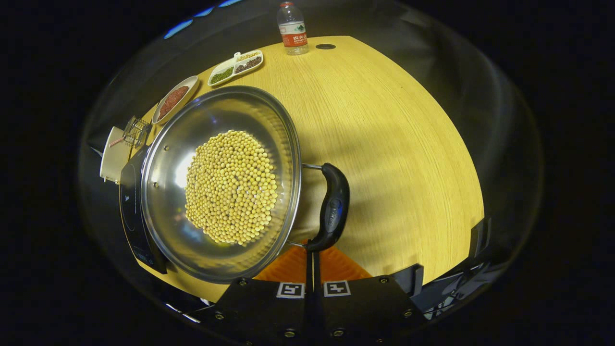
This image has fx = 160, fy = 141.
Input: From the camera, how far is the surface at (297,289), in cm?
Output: 6.0cm
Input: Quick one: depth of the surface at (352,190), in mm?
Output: 183mm
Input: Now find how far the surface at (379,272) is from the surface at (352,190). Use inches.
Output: 5.3in
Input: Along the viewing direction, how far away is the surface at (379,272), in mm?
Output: 151mm
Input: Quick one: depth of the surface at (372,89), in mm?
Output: 223mm
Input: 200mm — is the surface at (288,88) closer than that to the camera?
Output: Nope
